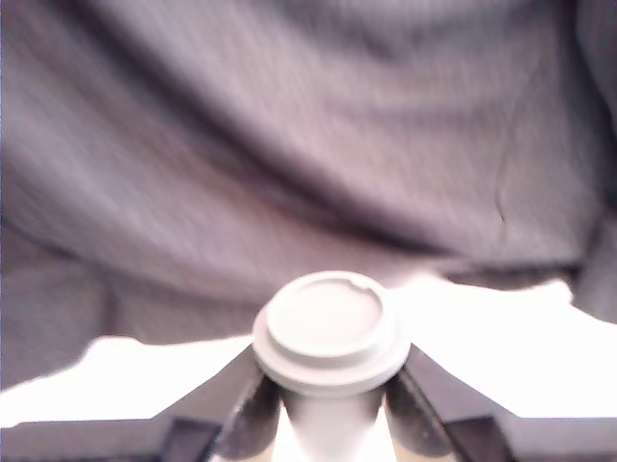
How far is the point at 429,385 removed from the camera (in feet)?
0.29

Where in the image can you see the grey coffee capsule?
(332, 346)

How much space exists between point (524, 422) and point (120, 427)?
0.171ft

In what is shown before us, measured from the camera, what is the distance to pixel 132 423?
0.188 feet

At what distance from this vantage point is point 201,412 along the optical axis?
0.266 feet

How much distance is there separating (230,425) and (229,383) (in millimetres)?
14

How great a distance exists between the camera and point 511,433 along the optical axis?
0.06 metres

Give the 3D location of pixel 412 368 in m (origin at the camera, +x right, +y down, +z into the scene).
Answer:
(0.022, 0.030, 0.096)

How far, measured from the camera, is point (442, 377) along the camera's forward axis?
92 millimetres

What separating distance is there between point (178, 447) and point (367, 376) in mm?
39

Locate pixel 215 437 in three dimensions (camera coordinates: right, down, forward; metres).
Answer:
(-0.016, 0.034, 0.071)

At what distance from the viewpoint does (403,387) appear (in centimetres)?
9.4

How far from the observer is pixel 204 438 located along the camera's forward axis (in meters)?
0.07

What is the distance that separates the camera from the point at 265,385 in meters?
0.10
